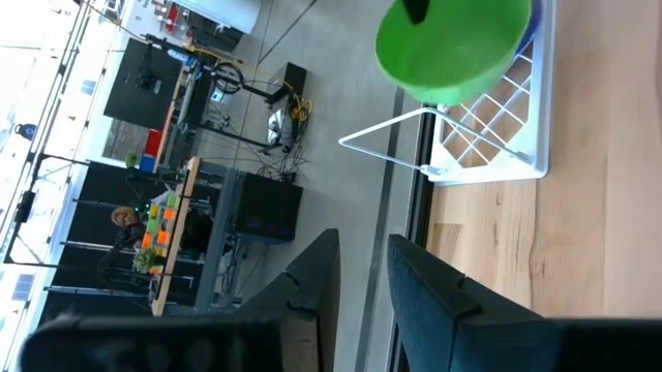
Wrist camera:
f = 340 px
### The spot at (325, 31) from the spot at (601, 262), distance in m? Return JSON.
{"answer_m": 3.27}

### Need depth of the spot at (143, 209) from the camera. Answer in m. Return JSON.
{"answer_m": 3.07}

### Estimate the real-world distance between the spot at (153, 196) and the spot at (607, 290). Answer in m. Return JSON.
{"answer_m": 3.57}

